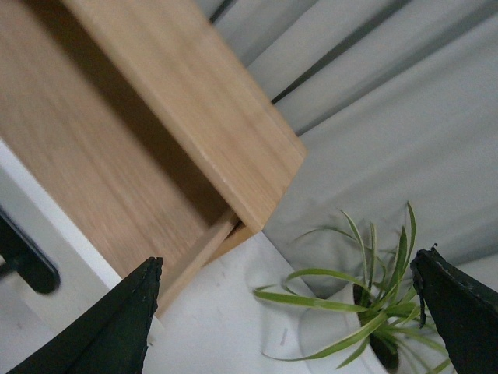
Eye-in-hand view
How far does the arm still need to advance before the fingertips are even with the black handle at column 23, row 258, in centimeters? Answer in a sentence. The forward offset of the black handle at column 23, row 258 from the gripper's fingertips along the approach axis is 4.8 centimeters.
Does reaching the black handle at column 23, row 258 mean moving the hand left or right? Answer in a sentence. With respect to the fingers, the black handle at column 23, row 258 is located on the left.
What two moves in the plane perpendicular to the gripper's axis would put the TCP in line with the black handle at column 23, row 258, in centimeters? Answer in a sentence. It's 12.9 centimeters left and 4.4 centimeters down in the gripper's frame.
